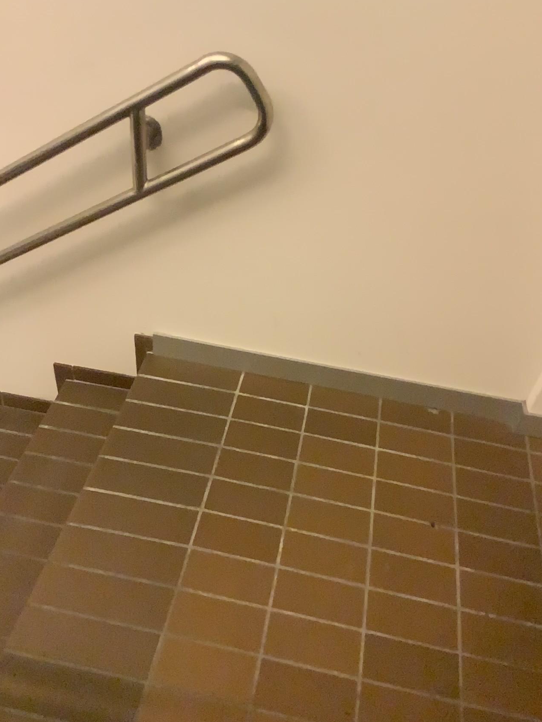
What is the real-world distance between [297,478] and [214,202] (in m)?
0.73

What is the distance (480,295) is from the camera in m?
1.73

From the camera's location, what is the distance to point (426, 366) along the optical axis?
75.3 inches

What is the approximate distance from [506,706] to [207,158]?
1.34 m

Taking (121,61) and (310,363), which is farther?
(310,363)

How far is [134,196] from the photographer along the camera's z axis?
1708 millimetres

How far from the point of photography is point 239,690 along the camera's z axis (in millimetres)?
1330

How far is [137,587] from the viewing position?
1474 millimetres

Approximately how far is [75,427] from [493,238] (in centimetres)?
129

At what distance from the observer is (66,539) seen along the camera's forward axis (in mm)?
1557

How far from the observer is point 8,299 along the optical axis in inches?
79.7

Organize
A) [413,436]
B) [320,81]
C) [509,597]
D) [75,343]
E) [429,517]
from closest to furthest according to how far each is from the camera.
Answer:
[320,81] → [509,597] → [429,517] → [413,436] → [75,343]

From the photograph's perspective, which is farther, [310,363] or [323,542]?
[310,363]

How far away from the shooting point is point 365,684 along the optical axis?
1.37 m

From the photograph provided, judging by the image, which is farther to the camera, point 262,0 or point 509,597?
point 509,597

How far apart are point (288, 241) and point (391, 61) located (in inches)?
19.5

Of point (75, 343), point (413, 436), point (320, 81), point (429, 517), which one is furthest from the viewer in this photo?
point (75, 343)

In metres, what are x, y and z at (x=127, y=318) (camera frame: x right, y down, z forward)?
(-0.42, -0.13, 1.99)

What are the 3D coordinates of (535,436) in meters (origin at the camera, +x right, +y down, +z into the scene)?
(0.75, 0.22, 1.95)

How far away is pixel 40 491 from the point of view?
72.9 inches

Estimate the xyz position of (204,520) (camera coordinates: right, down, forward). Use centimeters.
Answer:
(-16, 38, 163)

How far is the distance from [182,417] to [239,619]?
613mm

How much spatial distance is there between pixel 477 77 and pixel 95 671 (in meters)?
1.41
